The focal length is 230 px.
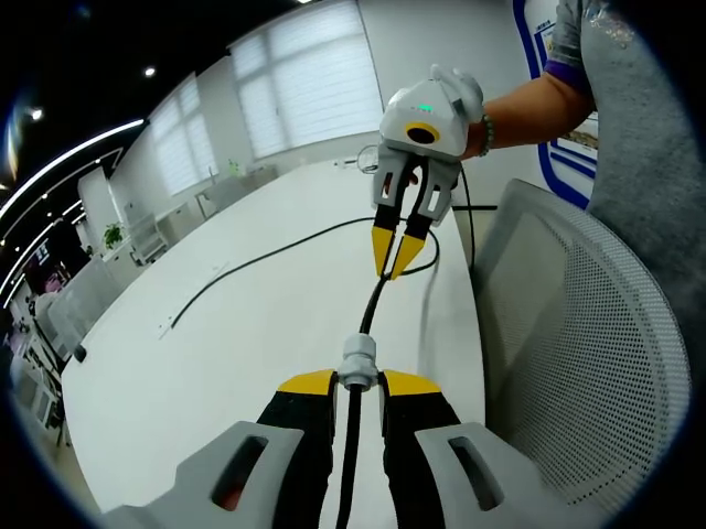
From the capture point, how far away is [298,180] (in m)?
1.389

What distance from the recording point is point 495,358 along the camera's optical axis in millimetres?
240

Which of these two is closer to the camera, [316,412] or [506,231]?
[316,412]

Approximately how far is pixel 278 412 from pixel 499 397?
0.247m

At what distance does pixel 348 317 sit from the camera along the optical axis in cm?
33.3

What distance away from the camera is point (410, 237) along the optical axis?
0.216 m

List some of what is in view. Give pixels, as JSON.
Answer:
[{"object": "grey mesh chair", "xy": [585, 330]}]

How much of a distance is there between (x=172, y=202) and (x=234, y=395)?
16.372 ft

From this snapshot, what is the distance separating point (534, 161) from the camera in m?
1.774

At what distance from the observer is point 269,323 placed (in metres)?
0.350

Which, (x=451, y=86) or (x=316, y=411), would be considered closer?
(x=316, y=411)

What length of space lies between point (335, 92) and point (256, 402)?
8.784 feet

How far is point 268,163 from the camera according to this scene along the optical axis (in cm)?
264.2

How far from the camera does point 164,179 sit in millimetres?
3203

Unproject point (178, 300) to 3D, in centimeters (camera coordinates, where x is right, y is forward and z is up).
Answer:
(-45.4, 46.3, -8.5)

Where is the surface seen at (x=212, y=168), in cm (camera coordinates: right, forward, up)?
(-221.2, 285.3, 151.9)

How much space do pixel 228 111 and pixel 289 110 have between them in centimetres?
100.5

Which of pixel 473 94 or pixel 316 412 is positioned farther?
pixel 473 94
